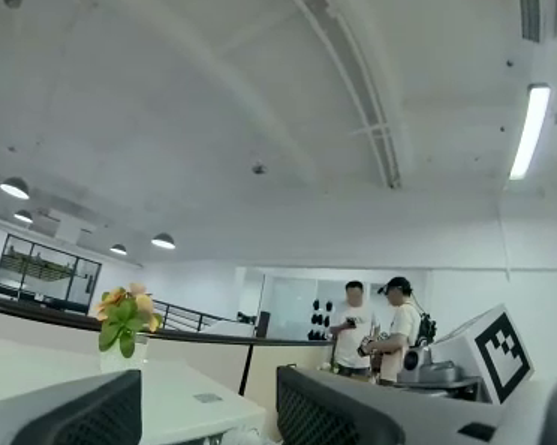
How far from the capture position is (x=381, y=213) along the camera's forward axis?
360.3 centimetres

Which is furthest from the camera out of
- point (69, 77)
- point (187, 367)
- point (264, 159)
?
point (264, 159)

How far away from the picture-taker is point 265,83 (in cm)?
248.2

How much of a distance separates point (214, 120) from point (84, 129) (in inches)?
86.28

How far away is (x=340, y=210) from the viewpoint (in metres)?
3.917

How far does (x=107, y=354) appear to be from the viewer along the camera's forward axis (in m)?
0.209

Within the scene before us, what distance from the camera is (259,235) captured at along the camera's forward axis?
4420mm

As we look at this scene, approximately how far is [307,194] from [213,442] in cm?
418.9

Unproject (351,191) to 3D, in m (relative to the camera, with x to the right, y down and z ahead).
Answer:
(1.225, -0.535, 3.968)

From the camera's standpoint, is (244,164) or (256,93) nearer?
(256,93)

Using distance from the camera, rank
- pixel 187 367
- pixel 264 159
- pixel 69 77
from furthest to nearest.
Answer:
1. pixel 264 159
2. pixel 69 77
3. pixel 187 367

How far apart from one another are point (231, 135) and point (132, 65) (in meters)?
1.600

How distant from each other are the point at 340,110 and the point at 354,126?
1.018ft

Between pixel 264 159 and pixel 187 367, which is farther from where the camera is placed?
pixel 264 159

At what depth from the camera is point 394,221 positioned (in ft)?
11.363

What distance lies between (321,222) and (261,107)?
207.8 centimetres

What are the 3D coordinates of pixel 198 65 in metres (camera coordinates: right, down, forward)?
(-0.766, -1.785, 2.212)

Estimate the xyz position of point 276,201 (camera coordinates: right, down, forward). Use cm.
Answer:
(-3.8, -40.9, 451.6)

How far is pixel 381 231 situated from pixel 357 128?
1.515m

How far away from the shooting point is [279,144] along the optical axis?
3.306 metres

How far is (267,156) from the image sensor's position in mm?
3565

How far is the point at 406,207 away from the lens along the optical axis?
3.460m

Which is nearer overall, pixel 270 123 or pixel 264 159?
pixel 270 123
